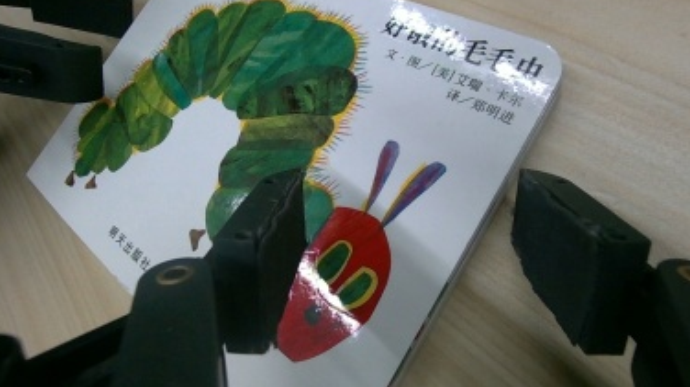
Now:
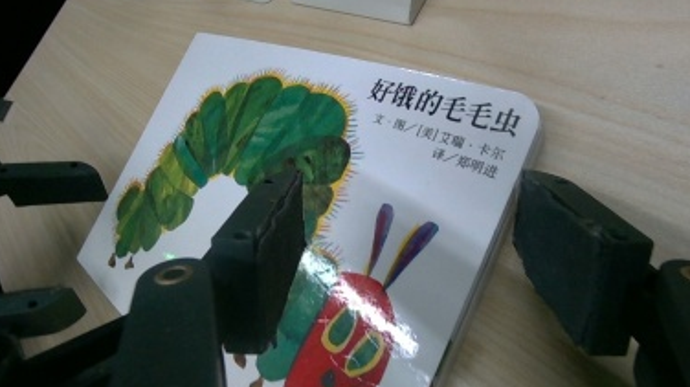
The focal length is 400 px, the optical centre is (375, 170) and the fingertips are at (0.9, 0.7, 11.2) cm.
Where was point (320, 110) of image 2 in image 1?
[326, 40]
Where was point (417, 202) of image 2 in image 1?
[425, 141]
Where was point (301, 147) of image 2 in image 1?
[302, 76]
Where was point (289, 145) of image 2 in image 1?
[288, 73]
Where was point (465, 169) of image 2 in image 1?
[479, 113]
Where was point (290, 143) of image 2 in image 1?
[290, 71]
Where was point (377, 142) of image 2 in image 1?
[387, 77]
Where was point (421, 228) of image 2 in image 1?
[427, 168]
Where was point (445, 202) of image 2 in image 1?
[455, 144]
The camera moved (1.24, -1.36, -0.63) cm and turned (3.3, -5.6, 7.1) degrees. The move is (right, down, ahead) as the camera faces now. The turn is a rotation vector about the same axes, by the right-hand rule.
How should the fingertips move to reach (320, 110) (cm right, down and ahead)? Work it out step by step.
Same point in image 1: (326, 40)
Lens distortion: small
With the camera's turn undone = (326, 40) rotated by (-3.3, 5.6, -7.1) degrees = (352, 70)
Disparity in y = 70 - 110 = -40 px
Pixels from centre = 70 - 170 = -100 px
Depth = (focal length * move down - pixels from centre * move ahead) / disparity = (400 * (-1.36) - (-100) * (-0.63)) / (-40) = (-544 - 63) / (-40) = -607 / (-40) = 15.2 cm
Right of the camera = (x - centre x) * depth / focal length = (320 - 375) * 15.2 / 400 = -2.1 cm
Down from the camera = (y - centre y) * depth / focal length = (110 - 170) * 15.2 / 400 = -2.3 cm
From the fingertips = (right, down, depth) - fingertips = (-2.1, -2.3, 15.2) - (0.9, 0.7, 11.2) = (-3.0, -3.0, 4.0) cm
If I closed now, would that point be between the fingertips? no
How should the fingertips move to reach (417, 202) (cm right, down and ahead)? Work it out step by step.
Same point in image 1: (425, 141)
Lens distortion: small
With the camera's turn undone = (425, 141) rotated by (-3.3, 5.6, -7.1) degrees = (462, 155)
Disparity in y = 155 - 202 = -47 px
Pixels from centre = 155 - 170 = -15 px
Depth = (focal length * move down - pixels from centre * move ahead) / disparity = (400 * (-1.36) - (-15) * (-0.63)) / (-47) = (-544 - 9.45) / (-47) = -553.45 / (-47) = 11.8 cm
Right of the camera = (x - centre x) * depth / focal length = (417 - 375) * 11.8 / 400 = 1.2 cm
Down from the camera = (y - centre y) * depth / focal length = (202 - 170) * 11.8 / 400 = 0.9 cm
From the fingertips = (right, down, depth) - fingertips = (1.2, 0.9, 11.8) - (0.9, 0.7, 11.2) = (0.3, 0.2, 0.6) cm
If I closed now, would that point be between the fingertips? yes
